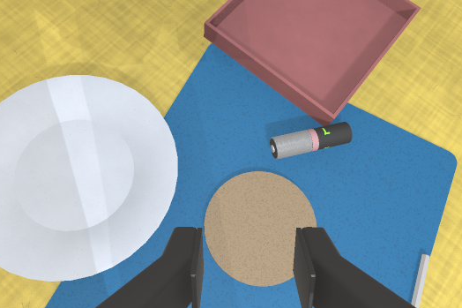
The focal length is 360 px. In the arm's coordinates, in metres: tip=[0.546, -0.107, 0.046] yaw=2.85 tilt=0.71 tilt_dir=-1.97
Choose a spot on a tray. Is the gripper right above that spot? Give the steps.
Tray: pixel (310, 45)
Where the gripper would land if it went straight down: (223, 261)
Offset right in the picture ≈ 0.079 m
Offset up in the picture ≈ 0.194 m
Picture right, in the arm's axes = (cos(yaw), sin(yaw)) = (cos(2.85), sin(2.85)) = (-0.958, 0.287)
Picture up, in the arm's axes = (-sin(yaw), cos(yaw)) = (-0.287, -0.958)
Move = offset right × picture right + offset up × picture up = 0.079 × (-0.958, 0.287) + 0.194 × (-0.287, -0.958) = (-0.131, -0.163) m
New position = tip + move = (0.546, -0.107) + (-0.131, -0.163) = (0.415, -0.270) m
Distance to move = √((-0.131)² + (-0.163)²) = 0.209 m
Lined up (within 0.02 m)? 0.209 ≥ 0.02, so no
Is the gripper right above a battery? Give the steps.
Battery: pixel (310, 139)
Where the gripper would land if it went straight down: (223, 261)
Offset right in the picture ≈ 0.068 m
Offset up in the picture ≈ 0.094 m
Picture right, in the arm's axes = (cos(yaw), sin(yaw)) = (cos(2.85), sin(2.85)) = (-0.958, 0.287)
Picture up, in the arm's axes = (-sin(yaw), cos(yaw)) = (-0.287, -0.958)
Move = offset right × picture right + offset up × picture up = 0.068 × (-0.958, 0.287) + 0.094 × (-0.287, -0.958) = (-0.092, -0.071) m
New position = tip + move = (0.546, -0.107) + (-0.092, -0.071) = (0.454, -0.178) m
Distance to move = √((-0.092)² + (-0.071)²) = 0.116 m
Lined up (within 0.02 m)? 0.116 ≥ 0.02, so no
